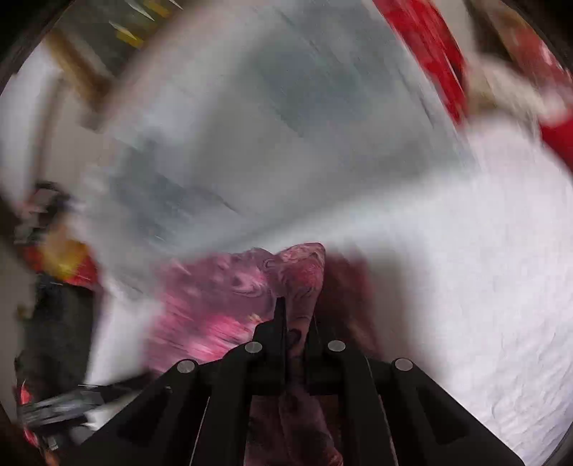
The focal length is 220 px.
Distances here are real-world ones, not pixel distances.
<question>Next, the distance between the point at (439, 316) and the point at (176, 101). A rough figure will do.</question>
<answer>12 in.</answer>
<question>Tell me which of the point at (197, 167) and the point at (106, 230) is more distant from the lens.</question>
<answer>The point at (106, 230).</answer>
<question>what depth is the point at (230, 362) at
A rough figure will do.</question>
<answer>3 in.</answer>
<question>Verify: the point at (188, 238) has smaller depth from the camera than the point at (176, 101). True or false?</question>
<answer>False.</answer>
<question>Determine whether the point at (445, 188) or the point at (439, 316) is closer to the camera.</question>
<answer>The point at (439, 316).</answer>
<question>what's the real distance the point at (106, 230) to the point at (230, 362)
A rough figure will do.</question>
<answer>14 in.</answer>
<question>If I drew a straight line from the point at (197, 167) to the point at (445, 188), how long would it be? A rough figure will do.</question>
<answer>10 in.</answer>
